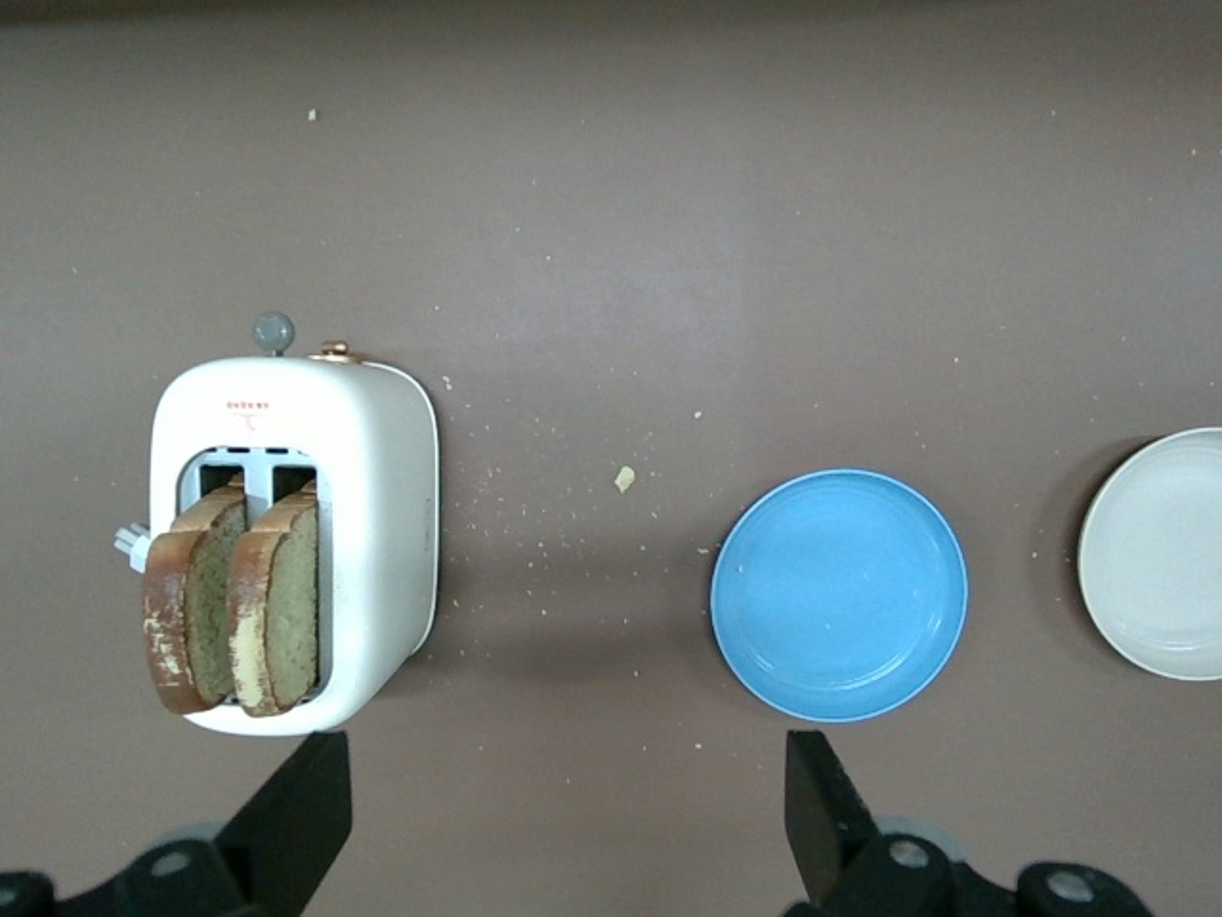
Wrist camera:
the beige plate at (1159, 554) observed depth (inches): 22.7
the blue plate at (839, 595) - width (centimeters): 19.9
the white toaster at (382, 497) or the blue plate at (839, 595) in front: white toaster
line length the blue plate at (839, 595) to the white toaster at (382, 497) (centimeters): 35.5
